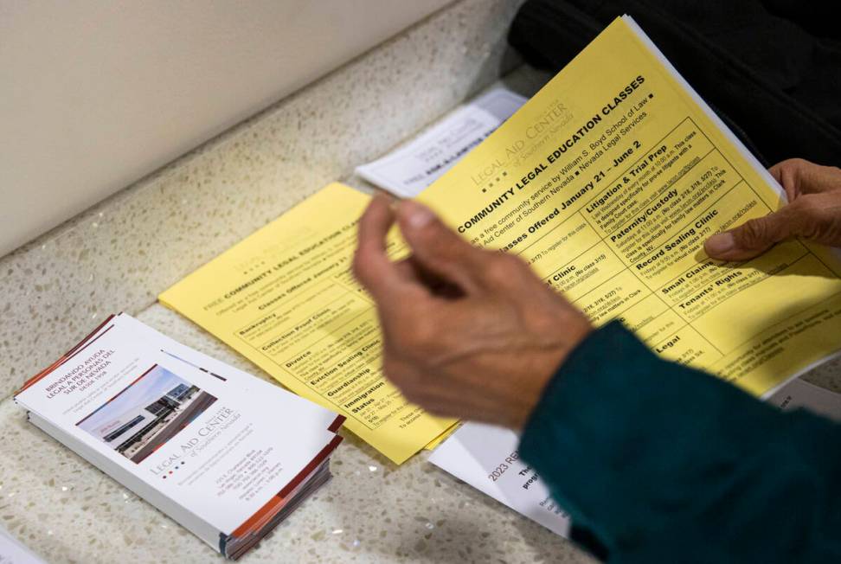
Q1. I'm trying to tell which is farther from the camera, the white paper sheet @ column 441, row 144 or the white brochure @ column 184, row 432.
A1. the white paper sheet

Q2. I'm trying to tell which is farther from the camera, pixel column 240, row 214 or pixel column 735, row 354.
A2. pixel column 240, row 214

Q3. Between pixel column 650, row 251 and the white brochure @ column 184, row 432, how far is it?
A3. around 36.1 cm

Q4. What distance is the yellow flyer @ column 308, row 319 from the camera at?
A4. around 103.2 cm

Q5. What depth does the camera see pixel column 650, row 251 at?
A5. around 100.4 cm

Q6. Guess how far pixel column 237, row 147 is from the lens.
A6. around 108.2 cm

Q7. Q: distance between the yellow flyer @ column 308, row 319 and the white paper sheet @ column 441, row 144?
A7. around 29.0 cm

